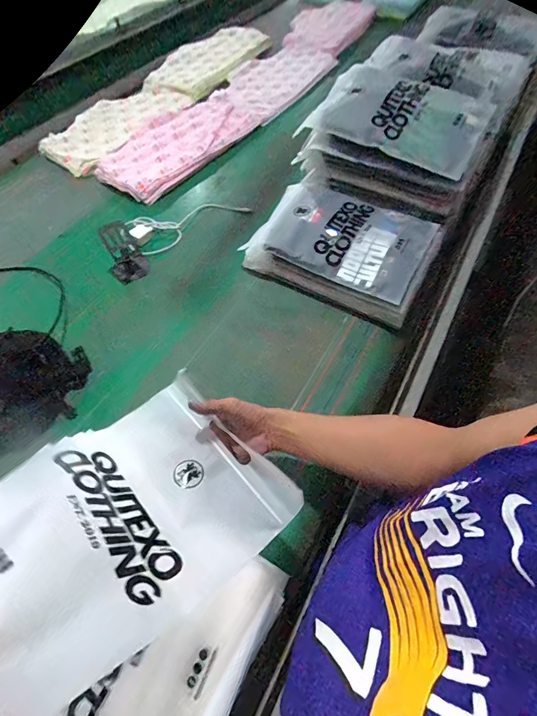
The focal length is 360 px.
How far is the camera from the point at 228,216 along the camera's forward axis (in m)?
0.887

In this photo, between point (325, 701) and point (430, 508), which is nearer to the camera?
point (430, 508)

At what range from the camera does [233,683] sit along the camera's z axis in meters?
0.414

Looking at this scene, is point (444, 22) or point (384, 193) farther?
point (444, 22)

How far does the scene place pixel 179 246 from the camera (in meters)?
0.849

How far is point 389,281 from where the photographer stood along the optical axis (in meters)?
0.642

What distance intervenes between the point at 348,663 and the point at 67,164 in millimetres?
1257

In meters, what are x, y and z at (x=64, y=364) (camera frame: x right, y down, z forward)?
(-0.382, 0.012, 0.668)

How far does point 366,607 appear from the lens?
35.1 centimetres

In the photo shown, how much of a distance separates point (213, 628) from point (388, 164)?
815 millimetres

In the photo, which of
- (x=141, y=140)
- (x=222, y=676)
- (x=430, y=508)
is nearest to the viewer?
(x=430, y=508)

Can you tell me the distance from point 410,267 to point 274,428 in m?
0.417

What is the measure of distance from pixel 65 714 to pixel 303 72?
1777 mm

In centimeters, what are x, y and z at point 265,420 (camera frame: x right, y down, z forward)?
(-0.3, 8.5, 48.4)

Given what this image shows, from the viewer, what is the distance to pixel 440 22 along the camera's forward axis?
1.046 metres

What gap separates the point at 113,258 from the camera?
0.777 meters

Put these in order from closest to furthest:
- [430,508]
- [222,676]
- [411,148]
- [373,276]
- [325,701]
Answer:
1. [430,508]
2. [325,701]
3. [222,676]
4. [373,276]
5. [411,148]

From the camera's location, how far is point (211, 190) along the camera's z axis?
3.111 feet

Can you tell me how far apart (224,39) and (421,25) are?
701 mm

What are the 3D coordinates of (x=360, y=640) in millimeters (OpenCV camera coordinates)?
(85, 260, 330)

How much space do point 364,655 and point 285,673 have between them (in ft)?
0.394

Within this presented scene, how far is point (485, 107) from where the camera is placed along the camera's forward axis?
0.811 m

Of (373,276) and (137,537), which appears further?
(373,276)
